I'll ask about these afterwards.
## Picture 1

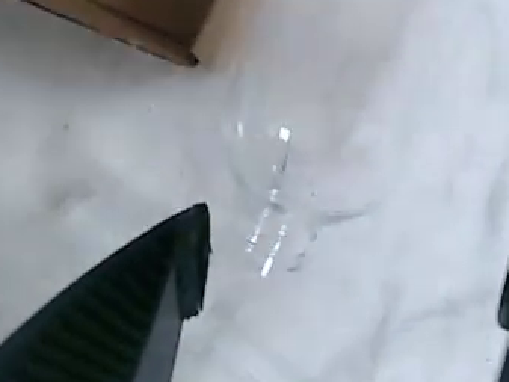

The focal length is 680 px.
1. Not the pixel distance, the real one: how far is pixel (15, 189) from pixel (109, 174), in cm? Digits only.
2.4
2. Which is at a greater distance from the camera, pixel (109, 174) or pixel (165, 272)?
pixel (109, 174)
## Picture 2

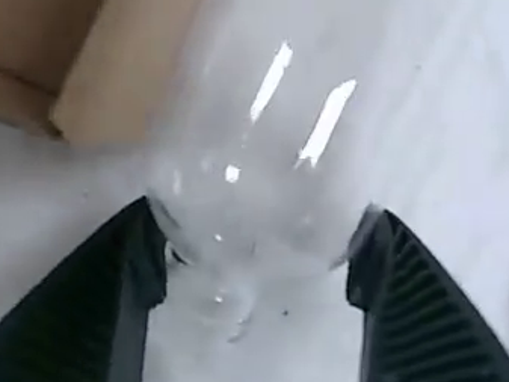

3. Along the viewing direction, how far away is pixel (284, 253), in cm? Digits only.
13.1
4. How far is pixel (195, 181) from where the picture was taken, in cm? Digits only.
13.2
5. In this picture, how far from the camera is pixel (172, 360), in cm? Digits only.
13.1
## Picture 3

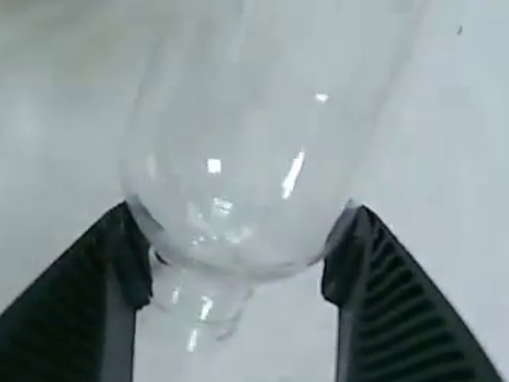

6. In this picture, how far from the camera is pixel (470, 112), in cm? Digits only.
17.6
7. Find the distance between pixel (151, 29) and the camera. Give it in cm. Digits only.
16.4
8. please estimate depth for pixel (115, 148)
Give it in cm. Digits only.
17.6
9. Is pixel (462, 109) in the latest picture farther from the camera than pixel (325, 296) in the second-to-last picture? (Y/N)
Y
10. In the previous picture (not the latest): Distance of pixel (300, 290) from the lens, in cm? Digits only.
13.1
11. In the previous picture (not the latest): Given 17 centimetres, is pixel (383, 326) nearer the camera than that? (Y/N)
Y
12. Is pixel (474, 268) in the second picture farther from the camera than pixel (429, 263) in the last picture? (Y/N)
N
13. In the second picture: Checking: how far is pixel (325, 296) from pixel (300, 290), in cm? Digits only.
0.5
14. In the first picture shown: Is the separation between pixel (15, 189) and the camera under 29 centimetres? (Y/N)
Y
